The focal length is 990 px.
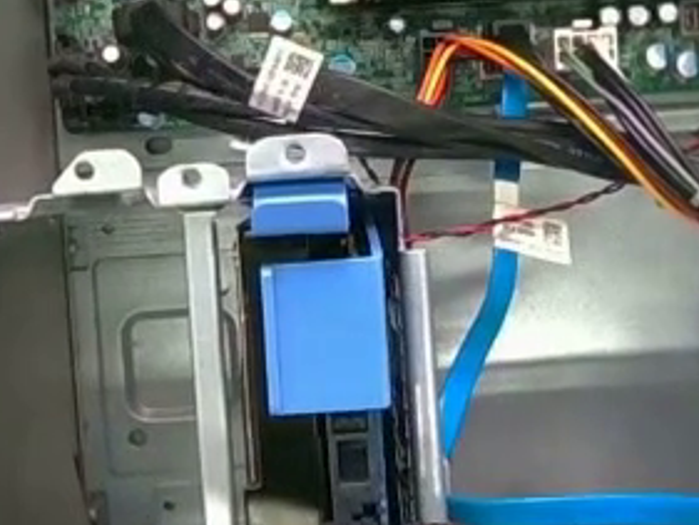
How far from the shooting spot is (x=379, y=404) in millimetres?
173

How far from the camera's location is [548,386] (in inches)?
13.20

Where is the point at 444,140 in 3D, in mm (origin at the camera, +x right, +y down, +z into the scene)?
(24, -31, 250)

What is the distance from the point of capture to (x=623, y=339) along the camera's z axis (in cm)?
33.5

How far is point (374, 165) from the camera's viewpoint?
268 millimetres

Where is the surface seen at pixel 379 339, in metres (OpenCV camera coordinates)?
(0.005, 0.013, 0.172)

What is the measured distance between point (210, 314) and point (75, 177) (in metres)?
0.033

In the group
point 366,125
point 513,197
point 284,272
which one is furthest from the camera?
point 513,197

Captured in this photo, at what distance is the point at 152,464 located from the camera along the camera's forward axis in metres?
0.329

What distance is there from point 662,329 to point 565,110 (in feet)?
0.355

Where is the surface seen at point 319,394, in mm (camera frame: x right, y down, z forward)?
(-5, 22, 172)

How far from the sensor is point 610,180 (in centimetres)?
26.6

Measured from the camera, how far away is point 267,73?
0.236 m

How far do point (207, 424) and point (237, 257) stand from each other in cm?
3.0

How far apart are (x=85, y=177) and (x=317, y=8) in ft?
0.506

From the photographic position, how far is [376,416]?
177 millimetres

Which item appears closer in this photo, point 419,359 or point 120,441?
point 419,359

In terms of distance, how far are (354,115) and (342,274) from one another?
0.080 metres

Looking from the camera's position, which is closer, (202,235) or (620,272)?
(202,235)

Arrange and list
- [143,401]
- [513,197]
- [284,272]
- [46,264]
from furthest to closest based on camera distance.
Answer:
[143,401]
[46,264]
[513,197]
[284,272]

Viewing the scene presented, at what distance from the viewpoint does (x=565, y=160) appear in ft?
0.849

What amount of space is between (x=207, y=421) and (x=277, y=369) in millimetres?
16

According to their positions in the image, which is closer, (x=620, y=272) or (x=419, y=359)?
(x=419, y=359)
